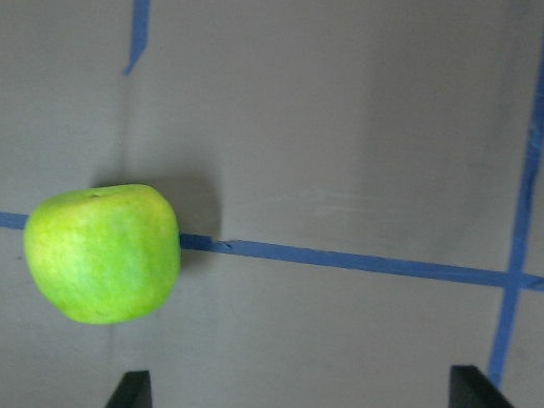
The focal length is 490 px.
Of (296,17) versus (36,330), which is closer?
(296,17)

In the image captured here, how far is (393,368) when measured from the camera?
1.049ft

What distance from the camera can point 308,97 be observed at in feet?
0.969

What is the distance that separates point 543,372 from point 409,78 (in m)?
0.206

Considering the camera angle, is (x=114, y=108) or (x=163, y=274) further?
(x=114, y=108)

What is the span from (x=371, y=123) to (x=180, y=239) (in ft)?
0.457

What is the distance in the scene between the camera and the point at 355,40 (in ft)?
0.951

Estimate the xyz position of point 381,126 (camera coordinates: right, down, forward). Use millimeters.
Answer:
(66, -47, 297)

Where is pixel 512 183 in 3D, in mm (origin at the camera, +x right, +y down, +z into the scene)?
(146, -12, 299)

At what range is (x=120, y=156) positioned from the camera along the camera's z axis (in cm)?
30.5

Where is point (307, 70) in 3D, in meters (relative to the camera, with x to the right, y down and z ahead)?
(0.021, -0.080, 0.293)

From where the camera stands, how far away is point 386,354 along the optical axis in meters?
0.318

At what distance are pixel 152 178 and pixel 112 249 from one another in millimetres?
69

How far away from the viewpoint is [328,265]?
1.019 ft

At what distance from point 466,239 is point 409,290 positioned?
47 millimetres

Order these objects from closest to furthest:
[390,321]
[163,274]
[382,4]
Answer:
1. [163,274]
2. [382,4]
3. [390,321]

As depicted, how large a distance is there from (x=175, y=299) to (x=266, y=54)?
16.5 centimetres

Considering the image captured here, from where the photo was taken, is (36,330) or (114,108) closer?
(114,108)

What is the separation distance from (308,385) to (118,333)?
131 mm

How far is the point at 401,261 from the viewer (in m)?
0.309

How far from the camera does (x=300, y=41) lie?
0.291 metres

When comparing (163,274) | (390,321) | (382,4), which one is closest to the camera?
(163,274)

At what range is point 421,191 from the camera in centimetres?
30.2
